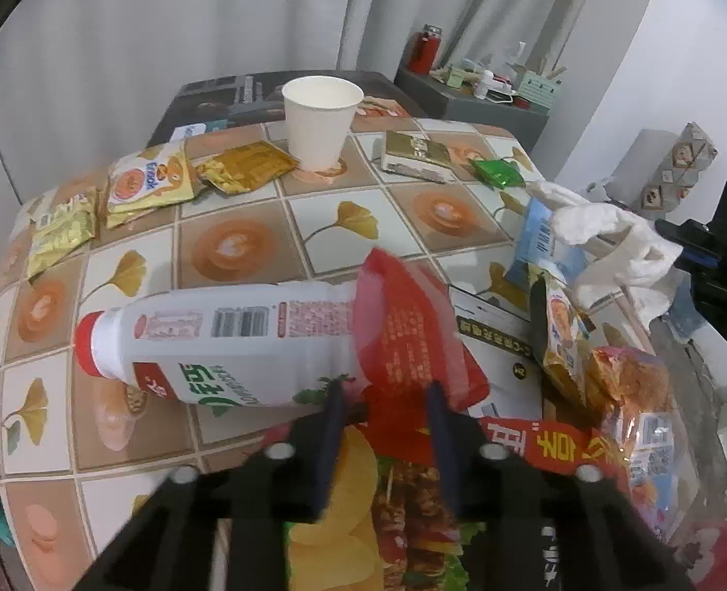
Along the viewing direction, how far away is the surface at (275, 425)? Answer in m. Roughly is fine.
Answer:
around 0.17 meters
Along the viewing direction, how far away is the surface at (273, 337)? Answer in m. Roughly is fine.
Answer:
around 0.13 meters
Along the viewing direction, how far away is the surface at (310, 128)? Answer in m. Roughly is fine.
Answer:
around 0.26 meters
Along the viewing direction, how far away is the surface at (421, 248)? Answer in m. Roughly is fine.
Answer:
around 0.26 meters
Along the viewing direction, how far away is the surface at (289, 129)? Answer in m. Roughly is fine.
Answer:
around 0.27 meters
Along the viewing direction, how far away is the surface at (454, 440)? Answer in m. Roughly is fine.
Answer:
around 0.08 meters
